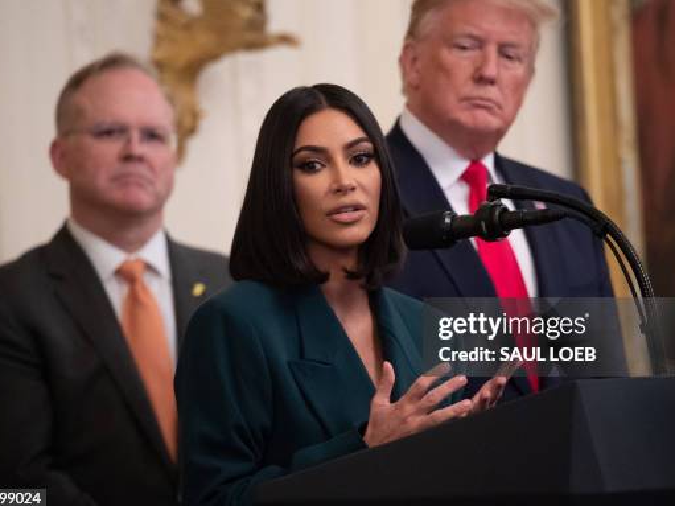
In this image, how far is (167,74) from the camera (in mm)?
11736

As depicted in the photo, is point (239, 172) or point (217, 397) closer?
point (217, 397)

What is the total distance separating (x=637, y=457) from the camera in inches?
168

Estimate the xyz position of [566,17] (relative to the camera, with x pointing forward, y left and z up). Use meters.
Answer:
(13.77, -1.11, 1.14)

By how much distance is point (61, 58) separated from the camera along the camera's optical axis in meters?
11.4

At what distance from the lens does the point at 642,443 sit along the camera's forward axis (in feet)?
14.1

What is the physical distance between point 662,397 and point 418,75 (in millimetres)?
3930

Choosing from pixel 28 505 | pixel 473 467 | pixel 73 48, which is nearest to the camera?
pixel 473 467

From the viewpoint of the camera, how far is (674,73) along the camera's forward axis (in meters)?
13.5

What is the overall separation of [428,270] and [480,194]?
0.49m

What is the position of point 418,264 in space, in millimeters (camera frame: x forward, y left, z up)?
(7570, -215, -32)

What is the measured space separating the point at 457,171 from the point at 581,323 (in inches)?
131

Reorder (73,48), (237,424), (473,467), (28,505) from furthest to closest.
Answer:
(73,48)
(28,505)
(237,424)
(473,467)

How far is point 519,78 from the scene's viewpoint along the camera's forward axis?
26.8 ft

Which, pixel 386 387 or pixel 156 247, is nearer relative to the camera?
pixel 386 387

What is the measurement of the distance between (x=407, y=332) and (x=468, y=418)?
1558mm

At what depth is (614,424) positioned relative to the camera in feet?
14.0

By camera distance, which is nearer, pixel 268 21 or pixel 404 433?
pixel 404 433

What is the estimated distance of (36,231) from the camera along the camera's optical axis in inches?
441

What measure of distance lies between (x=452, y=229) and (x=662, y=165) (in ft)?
27.5

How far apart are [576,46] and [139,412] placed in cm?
593

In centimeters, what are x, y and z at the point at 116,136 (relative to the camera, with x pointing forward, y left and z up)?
(910, 71, 37)

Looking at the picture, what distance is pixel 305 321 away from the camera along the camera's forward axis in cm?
567
